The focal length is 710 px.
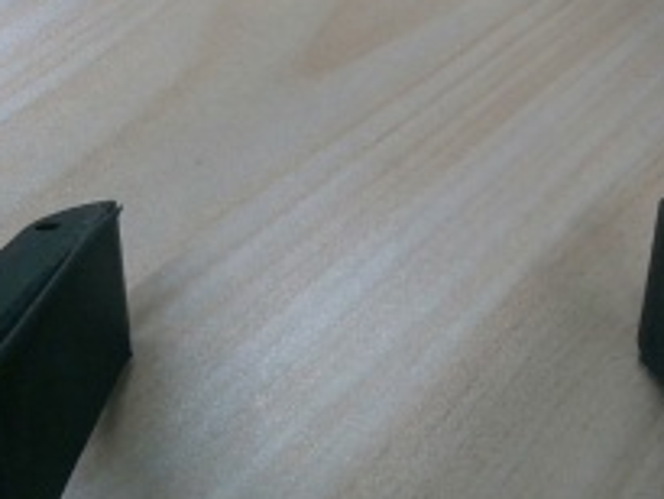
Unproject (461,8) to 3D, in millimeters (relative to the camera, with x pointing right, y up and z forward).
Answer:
(26, 48, 136)

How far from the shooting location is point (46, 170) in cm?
11.9

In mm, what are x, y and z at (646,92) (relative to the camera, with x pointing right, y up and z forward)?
(58, 29, 128)

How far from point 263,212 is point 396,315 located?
0.028 meters

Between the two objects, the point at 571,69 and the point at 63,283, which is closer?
the point at 63,283

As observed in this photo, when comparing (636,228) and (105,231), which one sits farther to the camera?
(636,228)

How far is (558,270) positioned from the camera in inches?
4.43

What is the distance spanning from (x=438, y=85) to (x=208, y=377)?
0.066m

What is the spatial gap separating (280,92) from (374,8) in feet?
0.090

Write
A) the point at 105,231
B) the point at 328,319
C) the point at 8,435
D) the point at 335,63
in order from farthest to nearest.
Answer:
the point at 335,63 → the point at 328,319 → the point at 105,231 → the point at 8,435

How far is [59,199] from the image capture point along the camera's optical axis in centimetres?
11.6

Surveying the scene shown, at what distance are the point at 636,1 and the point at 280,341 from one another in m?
0.099

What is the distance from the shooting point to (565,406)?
104mm

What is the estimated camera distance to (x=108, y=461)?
9.9cm

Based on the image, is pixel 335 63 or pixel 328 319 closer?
pixel 328 319

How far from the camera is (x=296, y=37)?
13.2 cm

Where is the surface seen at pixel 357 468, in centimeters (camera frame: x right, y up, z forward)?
(0.4, -3.0, 10.0)

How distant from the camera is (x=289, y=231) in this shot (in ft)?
0.377

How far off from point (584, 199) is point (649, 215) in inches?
0.43

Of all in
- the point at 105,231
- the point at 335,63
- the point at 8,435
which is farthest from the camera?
the point at 335,63

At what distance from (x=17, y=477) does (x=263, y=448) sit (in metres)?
0.039

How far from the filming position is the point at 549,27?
0.134 m

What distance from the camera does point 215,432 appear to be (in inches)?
3.99
